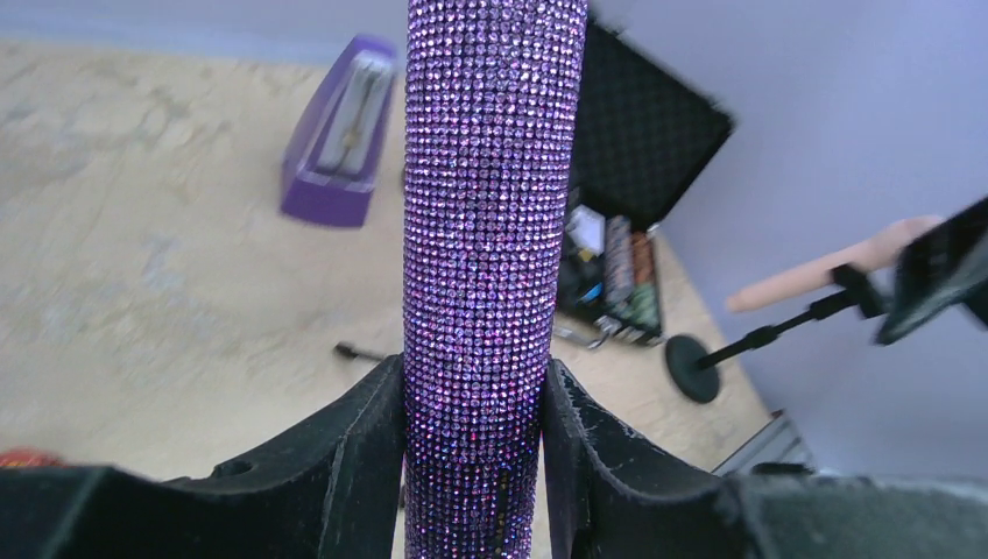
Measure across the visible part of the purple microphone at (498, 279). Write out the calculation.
Physical size ≈ 3.4 cm
Edge pixels: (405, 276), (556, 281)
Apparent size = √((556 - 405)² + (281 - 276)²) = 151 px
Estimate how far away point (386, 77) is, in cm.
44.3
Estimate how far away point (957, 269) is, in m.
0.225
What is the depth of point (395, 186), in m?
0.639
